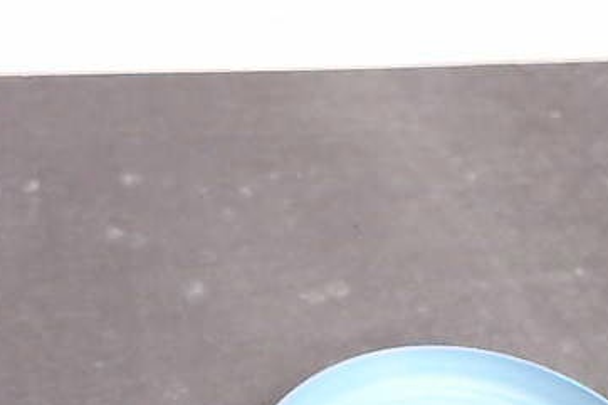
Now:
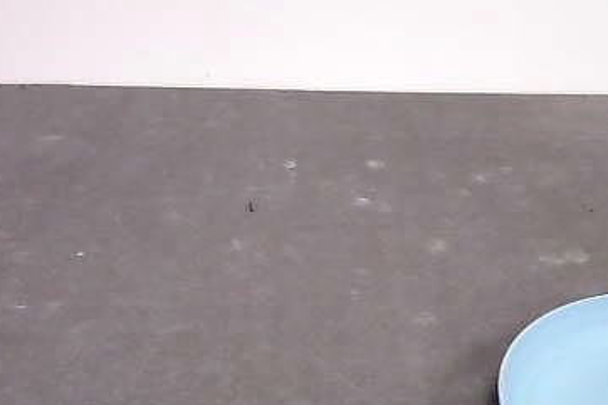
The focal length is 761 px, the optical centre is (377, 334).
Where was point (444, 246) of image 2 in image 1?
[202, 289]
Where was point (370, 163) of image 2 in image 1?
[125, 179]
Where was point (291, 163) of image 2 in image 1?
[33, 185]
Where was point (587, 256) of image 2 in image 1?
[347, 288]
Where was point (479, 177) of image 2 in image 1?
[244, 189]
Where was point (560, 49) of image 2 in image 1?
[329, 23]
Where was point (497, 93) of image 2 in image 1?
[270, 69]
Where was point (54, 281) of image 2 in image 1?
out of view
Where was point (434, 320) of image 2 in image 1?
[185, 391]
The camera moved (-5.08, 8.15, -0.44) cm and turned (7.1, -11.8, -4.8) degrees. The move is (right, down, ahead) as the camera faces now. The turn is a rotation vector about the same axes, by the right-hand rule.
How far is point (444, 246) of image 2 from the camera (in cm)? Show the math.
Same point in image 1: (202, 289)
Lens distortion: small
With the camera's turn undone = (202, 289) rotated by (-7.1, 11.8, 4.8) degrees = (362, 376)
Parallax in y = 376 − 246 = 130 px
Pixels from centre = 376 − 334 = 42 px
Depth = (focal length × move down − pixels from centre × move ahead) ÷ parallax = (761 × 8.15 − 42 × (-0.44)) ÷ 130 = (6202.15 − (-18.48)) ÷ 130 = 6220.63 ÷ 130 = 47.9 cm
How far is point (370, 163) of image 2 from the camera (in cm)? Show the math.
Same point in image 1: (125, 179)
Lens distortion: small
With the camera's turn undone = (125, 179) rotated by (-7.1, 11.8, 4.8) degrees = (302, 267)
Parallax in y = 267 − 163 = 104 px
Pixels from centre = 267 − 334 = -67 px
Depth = (focal length × move down − pixels from centre × move ahead) ÷ parallax = (761 × 8.15 − (-67) × (-0.44)) ÷ 104 = (6202.15 − 29.48) ÷ 104 = 6172.67 ÷ 104 = 59.4 cm
